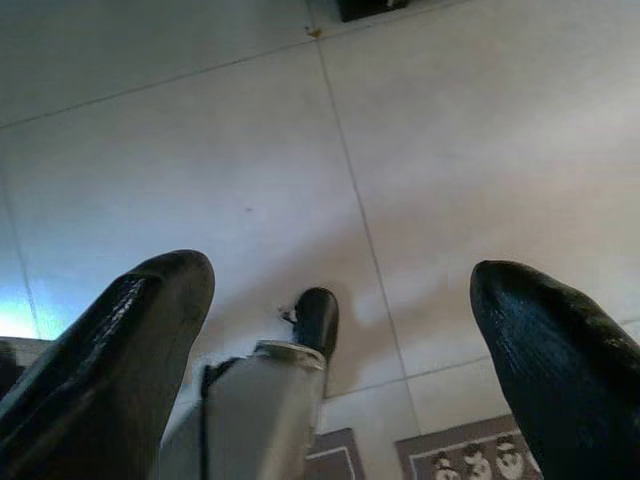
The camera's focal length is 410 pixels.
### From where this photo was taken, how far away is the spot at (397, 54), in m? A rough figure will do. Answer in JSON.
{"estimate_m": 0.64}

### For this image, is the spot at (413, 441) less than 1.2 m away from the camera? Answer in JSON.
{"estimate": true}

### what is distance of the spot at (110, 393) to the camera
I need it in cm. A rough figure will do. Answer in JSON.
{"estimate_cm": 6}

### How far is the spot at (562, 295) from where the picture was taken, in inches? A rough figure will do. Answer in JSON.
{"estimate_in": 3}

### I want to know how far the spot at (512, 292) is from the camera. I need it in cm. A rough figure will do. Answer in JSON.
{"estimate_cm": 8}

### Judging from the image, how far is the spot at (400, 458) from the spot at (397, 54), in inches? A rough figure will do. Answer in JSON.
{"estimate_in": 25}

